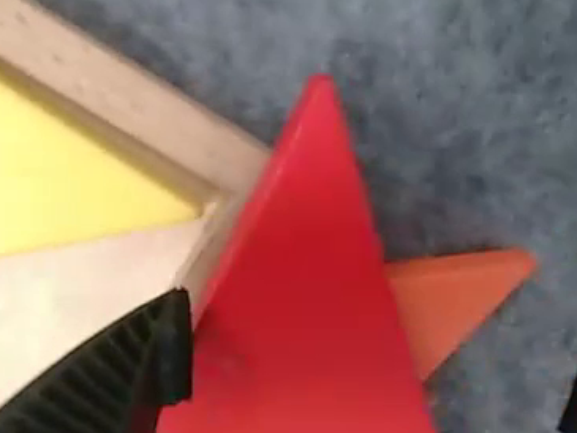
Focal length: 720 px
camera-to-red triangle at (304, 329) distance ... 0.123 m
the tray at (13, 19) depth value ... 0.115 m
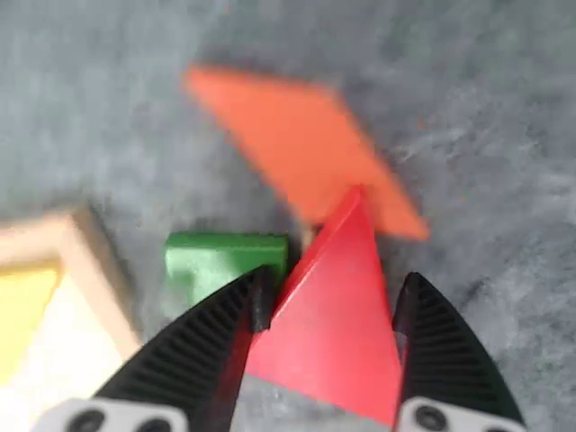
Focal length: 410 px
camera-to-orange parallelogram at (301, 144) distance ... 0.100 m
the spot at pixel (324, 283) depth value ... 0.107 m
